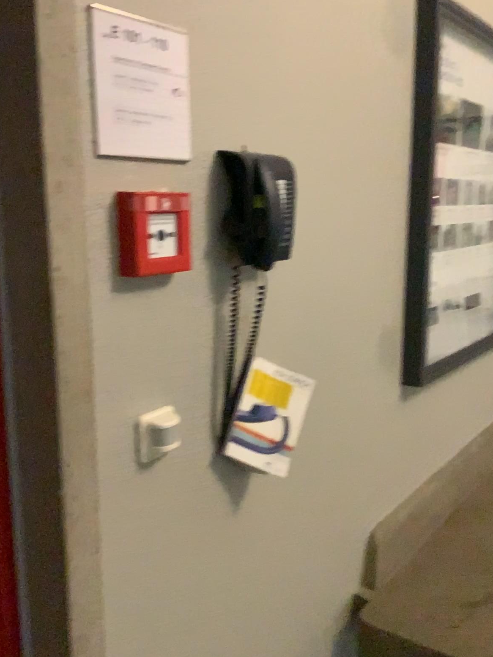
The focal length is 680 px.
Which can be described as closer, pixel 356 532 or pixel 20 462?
pixel 20 462

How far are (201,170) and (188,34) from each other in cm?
23

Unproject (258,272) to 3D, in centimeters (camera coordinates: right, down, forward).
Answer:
(2, -11, 132)

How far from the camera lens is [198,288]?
4.01 ft

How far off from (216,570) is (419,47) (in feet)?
4.76

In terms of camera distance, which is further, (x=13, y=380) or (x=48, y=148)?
(x=13, y=380)

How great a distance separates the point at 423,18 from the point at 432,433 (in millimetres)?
1281

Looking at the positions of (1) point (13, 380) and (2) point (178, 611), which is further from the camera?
(2) point (178, 611)

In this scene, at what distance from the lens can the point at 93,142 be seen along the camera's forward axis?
3.30 ft

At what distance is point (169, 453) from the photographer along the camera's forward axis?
1194 mm

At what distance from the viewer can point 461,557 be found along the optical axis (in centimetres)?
208

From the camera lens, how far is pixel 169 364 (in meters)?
1.18

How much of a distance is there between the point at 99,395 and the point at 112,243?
239mm

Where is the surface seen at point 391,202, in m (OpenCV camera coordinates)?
(0.39, -0.34, 1.83)

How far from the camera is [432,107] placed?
195 cm

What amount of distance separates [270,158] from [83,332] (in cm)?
51

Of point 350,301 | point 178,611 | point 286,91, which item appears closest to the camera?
point 178,611

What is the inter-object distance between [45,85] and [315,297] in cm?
82

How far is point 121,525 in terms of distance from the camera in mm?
1122

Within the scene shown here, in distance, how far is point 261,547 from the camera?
148 cm

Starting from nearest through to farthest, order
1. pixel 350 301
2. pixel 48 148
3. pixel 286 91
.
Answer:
pixel 48 148 → pixel 286 91 → pixel 350 301

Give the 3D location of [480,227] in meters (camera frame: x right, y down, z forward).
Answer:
(0.81, -0.35, 2.35)

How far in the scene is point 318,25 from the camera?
1444 mm
